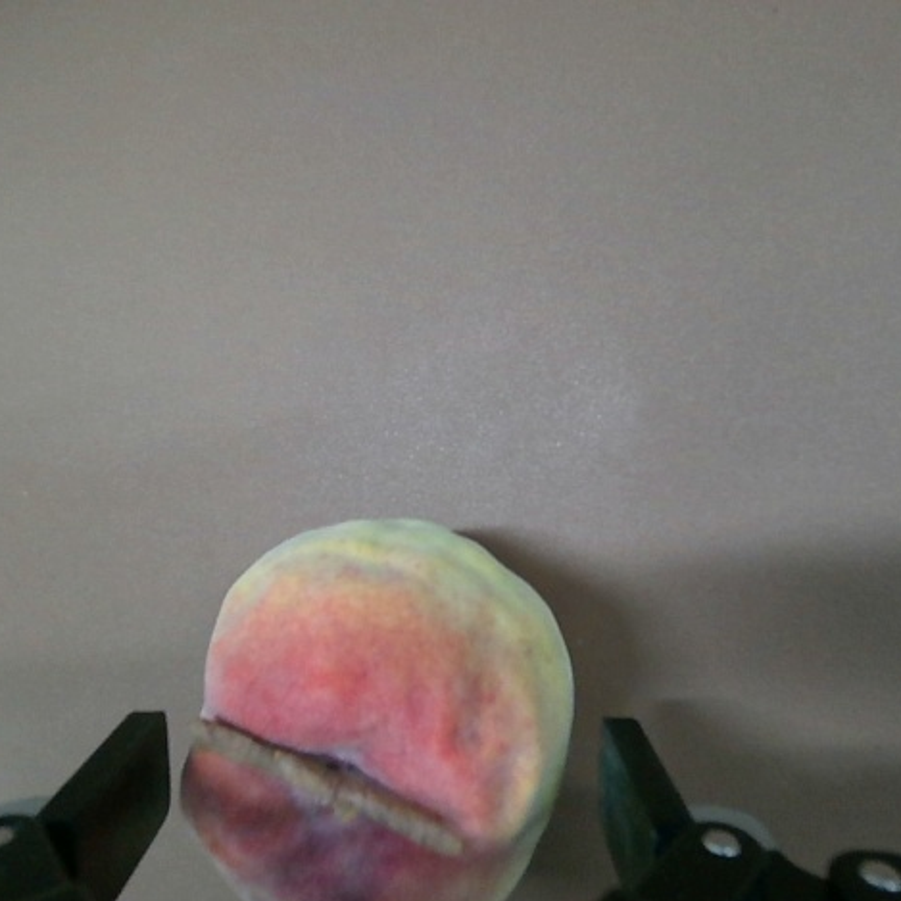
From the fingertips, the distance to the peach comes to 1.1in.
